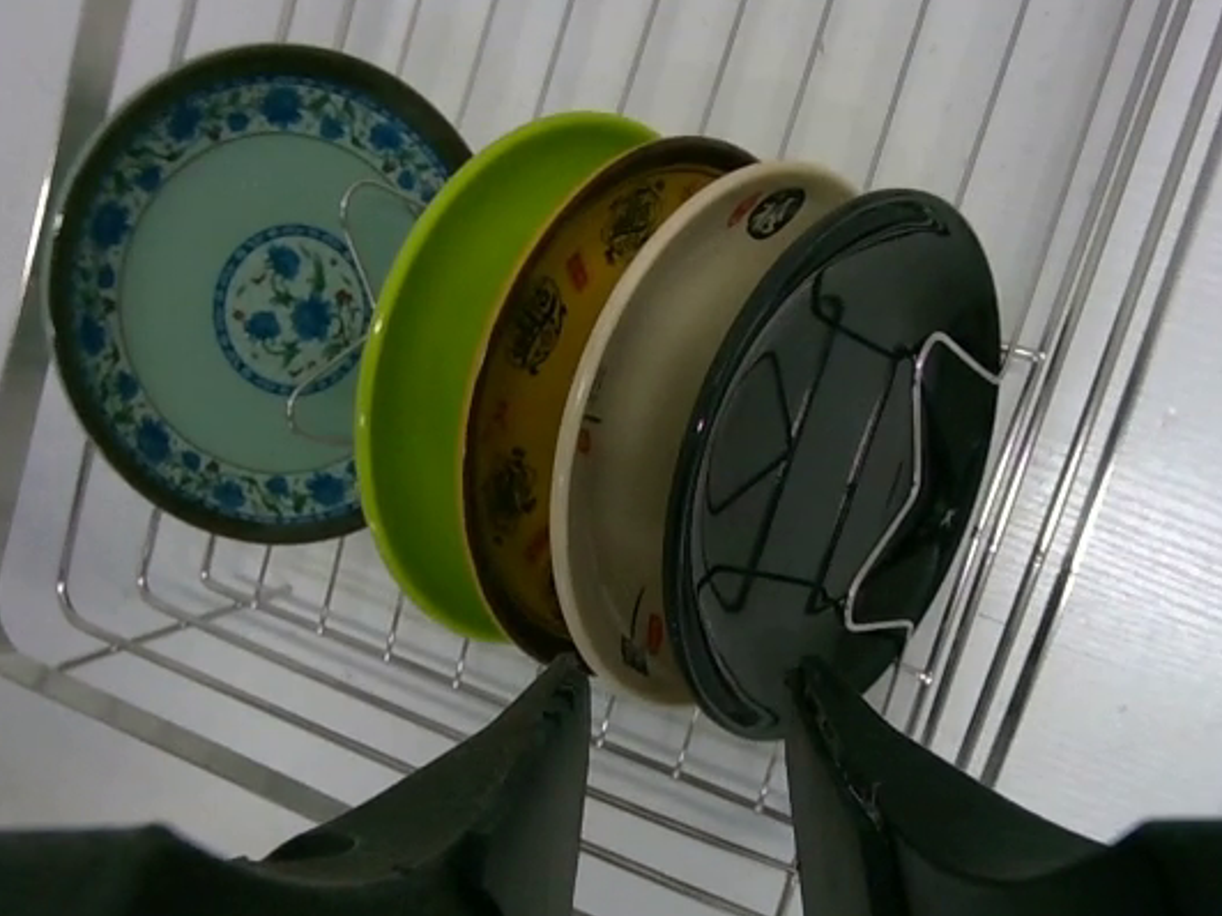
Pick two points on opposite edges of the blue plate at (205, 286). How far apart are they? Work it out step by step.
Physical size: about 13.6 cm
Opposite edges: (168, 512), (303, 48)
Size in pixels = sqrt((303 - 168)^2 + (512 - 48)^2) = 483 px
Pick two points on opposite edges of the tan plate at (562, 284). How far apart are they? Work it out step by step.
Physical size: about 11.8 cm
Opposite edges: (487, 602), (662, 140)
Size in pixels = sqrt((662 - 487)^2 + (602 - 140)^2) = 494 px
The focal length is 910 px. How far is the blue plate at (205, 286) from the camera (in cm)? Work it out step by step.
Distance = focal length * physical size / size in pixels = 910 * 13.6 / 483 = 25.6 cm
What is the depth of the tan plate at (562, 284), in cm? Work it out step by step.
Distance = focal length * physical size / size in pixels = 910 * 11.8 / 494 = 21.7 cm
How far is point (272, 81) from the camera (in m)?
0.25
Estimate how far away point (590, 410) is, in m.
0.20
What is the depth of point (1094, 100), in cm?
29.4
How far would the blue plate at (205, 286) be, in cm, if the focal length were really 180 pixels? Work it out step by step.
Distance = focal length * physical size / size in pixels = 180 * 13.6 / 483 = 5.1 cm
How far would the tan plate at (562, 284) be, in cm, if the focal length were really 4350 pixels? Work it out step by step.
Distance = focal length * physical size / size in pixels = 4350 * 11.8 / 494 = 103.9 cm
